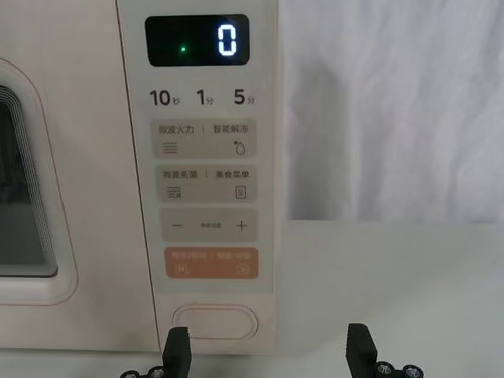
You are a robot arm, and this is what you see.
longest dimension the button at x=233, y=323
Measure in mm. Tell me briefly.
The physical length of the button at x=233, y=323 comes to roughly 56 millimetres.
